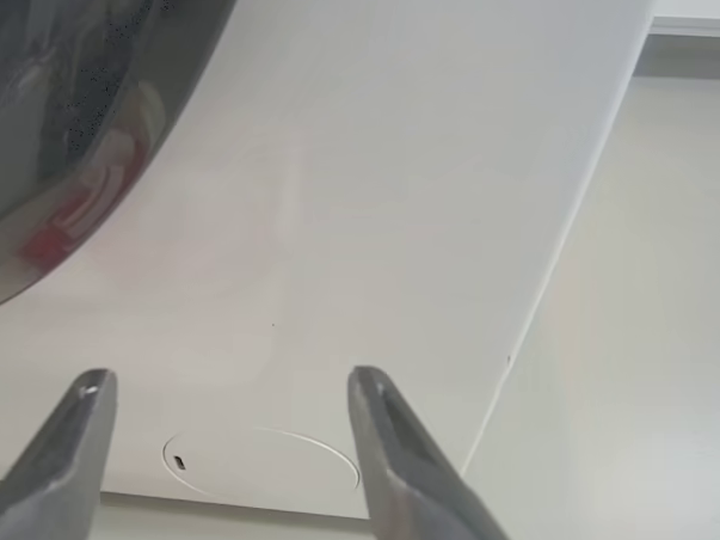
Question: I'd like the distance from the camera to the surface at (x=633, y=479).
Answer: ~0.394 metres.

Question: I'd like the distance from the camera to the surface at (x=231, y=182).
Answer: ~0.191 metres.

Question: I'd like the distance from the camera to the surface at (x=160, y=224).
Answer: ~0.202 metres.

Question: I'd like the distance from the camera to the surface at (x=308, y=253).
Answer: ~0.212 metres.

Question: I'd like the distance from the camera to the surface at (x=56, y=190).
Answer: ~0.173 metres.

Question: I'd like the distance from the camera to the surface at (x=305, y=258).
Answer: ~0.213 metres.

